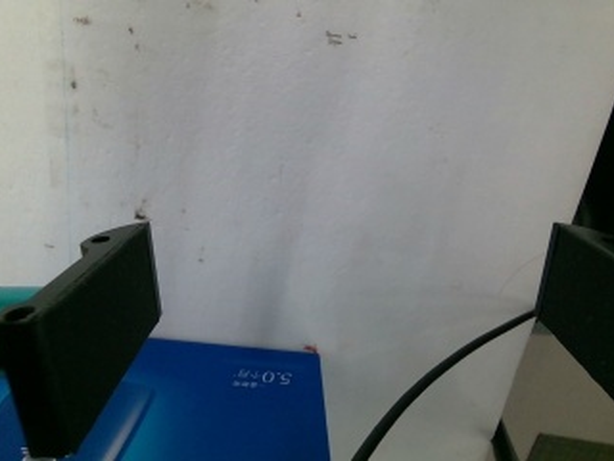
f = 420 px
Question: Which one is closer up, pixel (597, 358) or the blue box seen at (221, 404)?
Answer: pixel (597, 358)

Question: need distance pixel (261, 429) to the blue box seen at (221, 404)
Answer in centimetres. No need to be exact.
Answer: 3

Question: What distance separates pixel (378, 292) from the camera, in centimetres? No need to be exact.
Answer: 27

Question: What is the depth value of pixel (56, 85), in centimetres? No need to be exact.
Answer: 22

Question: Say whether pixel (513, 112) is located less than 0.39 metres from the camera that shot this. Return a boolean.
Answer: True

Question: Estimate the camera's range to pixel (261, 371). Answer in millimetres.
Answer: 253

